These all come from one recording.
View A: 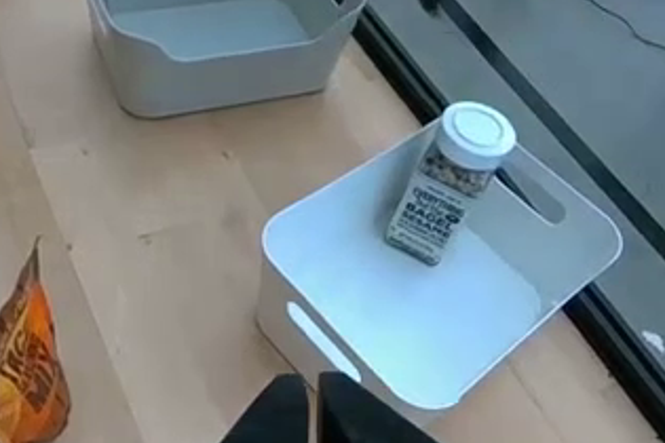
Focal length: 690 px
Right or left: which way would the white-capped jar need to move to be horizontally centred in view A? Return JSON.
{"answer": "left"}
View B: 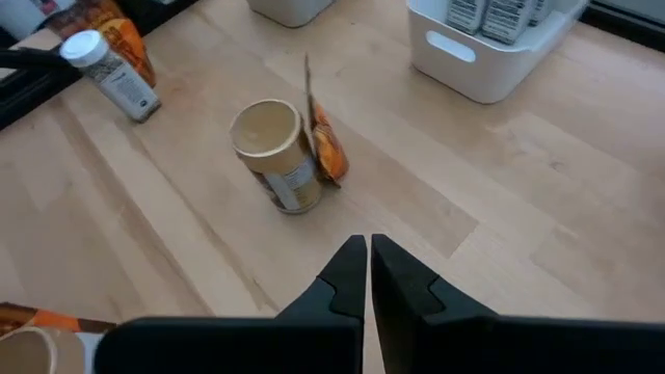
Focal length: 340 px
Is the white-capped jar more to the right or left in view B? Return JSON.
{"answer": "left"}
